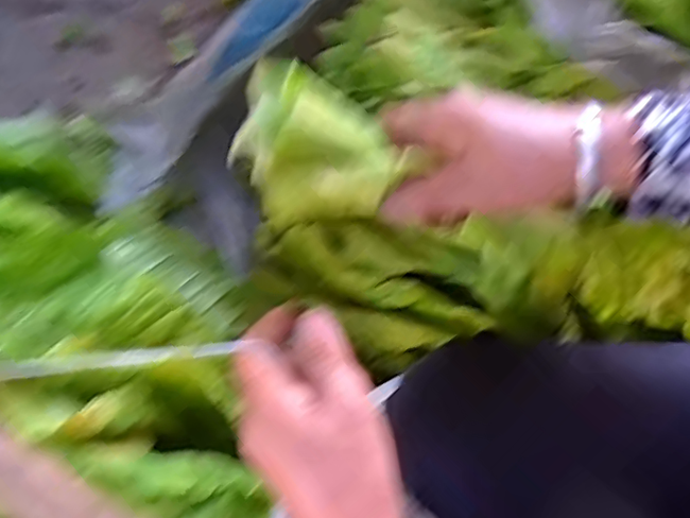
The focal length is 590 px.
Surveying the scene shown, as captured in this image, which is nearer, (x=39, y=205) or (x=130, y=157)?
(x=39, y=205)

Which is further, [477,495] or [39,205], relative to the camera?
[39,205]

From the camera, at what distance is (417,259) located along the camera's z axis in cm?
61.6

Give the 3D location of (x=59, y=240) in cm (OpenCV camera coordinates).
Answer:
(-27.7, -1.8, 57.6)

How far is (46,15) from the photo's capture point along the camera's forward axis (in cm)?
109.5

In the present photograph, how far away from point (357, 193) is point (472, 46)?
1.191ft

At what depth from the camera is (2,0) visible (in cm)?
106.5

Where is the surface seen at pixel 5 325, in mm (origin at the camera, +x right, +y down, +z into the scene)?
(-301, 59, 526)

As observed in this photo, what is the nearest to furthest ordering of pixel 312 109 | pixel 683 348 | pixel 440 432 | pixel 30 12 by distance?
1. pixel 312 109
2. pixel 683 348
3. pixel 440 432
4. pixel 30 12

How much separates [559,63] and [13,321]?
555mm

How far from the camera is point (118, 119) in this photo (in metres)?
1.010

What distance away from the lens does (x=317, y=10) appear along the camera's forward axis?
73.0 cm

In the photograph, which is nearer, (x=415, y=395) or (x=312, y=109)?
(x=312, y=109)

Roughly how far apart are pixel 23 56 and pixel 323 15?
0.690 meters

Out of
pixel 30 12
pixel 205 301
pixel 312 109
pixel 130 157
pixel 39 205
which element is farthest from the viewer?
pixel 30 12

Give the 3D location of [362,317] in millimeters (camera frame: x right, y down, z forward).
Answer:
(19, 64, 648)

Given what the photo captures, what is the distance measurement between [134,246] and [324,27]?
14.68 inches

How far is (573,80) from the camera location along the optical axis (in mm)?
551

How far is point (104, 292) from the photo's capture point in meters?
0.636

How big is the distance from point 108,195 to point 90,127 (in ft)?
0.432

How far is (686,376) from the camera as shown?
1.273ft

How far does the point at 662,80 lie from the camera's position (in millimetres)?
516

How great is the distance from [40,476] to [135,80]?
2.632 feet
